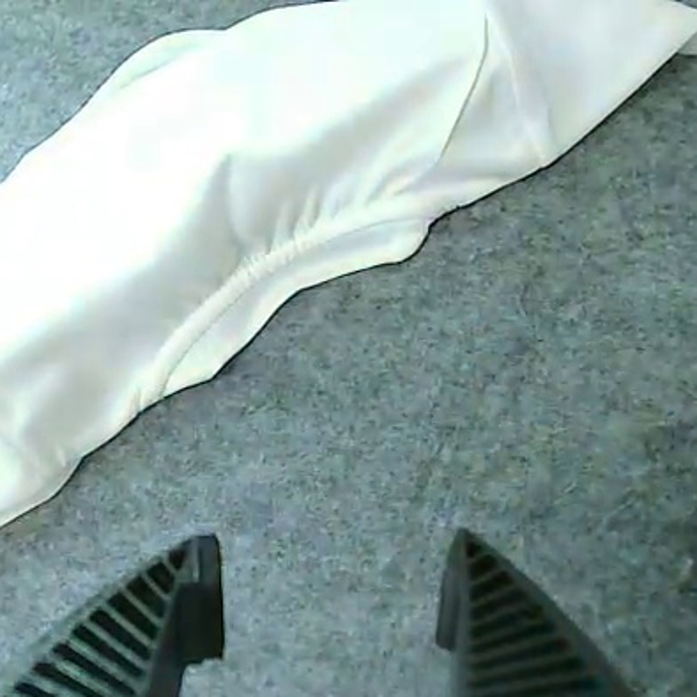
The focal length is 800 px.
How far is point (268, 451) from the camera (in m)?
0.320
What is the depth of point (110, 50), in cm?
40.3
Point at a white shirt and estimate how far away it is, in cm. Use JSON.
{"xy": [236, 213], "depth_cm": 31.0}
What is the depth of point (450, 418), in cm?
30.8
